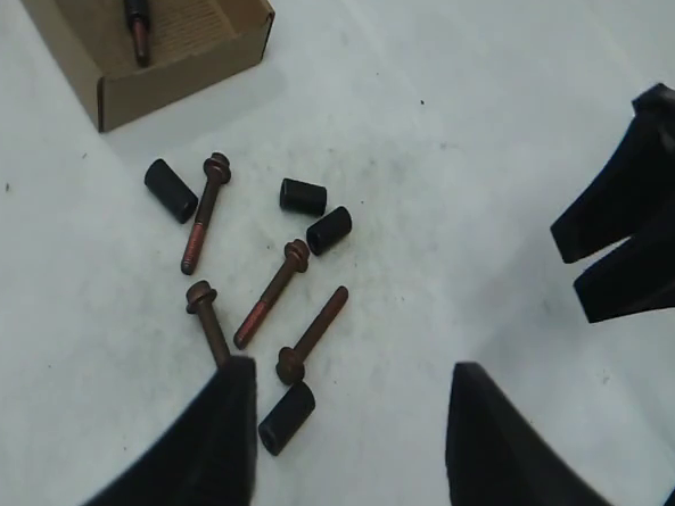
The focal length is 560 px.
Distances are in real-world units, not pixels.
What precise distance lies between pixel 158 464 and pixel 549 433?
0.204 ft

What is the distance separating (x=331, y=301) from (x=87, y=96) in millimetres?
172

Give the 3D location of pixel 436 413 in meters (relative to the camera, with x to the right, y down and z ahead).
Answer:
(0.057, 0.092, 0.326)

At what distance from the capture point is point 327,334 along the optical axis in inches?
12.70

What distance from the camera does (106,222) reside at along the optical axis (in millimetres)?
304

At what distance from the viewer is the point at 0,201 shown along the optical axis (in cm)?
29.0

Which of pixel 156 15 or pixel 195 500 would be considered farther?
pixel 156 15

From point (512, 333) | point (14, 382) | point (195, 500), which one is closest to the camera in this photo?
point (195, 500)

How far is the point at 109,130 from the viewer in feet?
1.063

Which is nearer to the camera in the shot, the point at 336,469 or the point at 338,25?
the point at 336,469

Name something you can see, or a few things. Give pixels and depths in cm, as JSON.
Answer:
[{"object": "sleeve", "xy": [286, 416], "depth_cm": 28.2}, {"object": "box wall", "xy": [179, 80], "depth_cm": 32.4}]

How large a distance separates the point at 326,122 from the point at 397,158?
57 mm

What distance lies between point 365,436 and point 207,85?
23.0 cm

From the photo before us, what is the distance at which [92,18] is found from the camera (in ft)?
1.103

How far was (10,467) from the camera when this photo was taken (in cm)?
24.3

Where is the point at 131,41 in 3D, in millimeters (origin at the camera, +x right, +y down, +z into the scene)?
(-123, -127, 338)

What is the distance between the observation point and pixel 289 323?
312 millimetres

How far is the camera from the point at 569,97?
491mm
